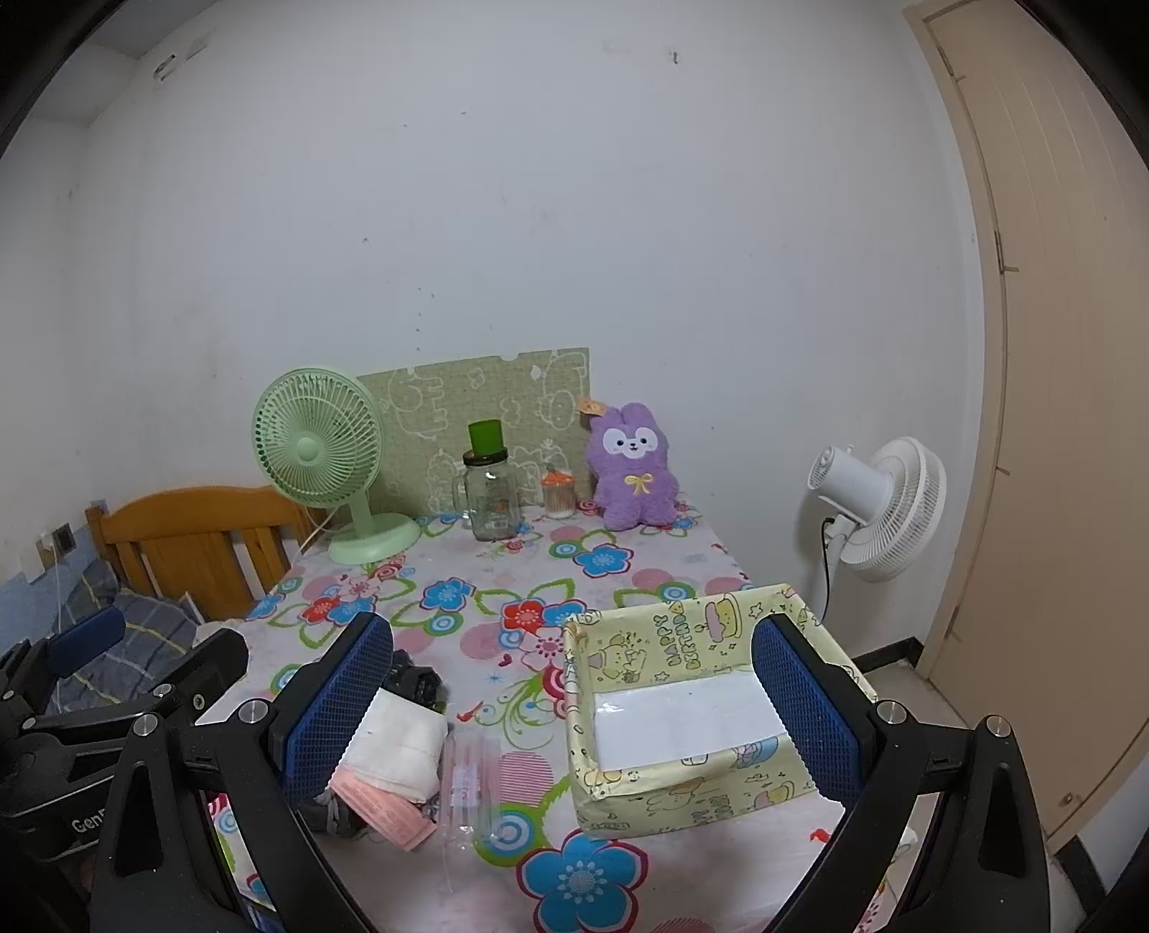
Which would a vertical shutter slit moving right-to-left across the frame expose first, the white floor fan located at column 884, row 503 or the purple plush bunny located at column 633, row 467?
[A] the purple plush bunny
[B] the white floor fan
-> B
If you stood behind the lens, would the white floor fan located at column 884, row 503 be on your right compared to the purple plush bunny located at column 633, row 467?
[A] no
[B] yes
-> B
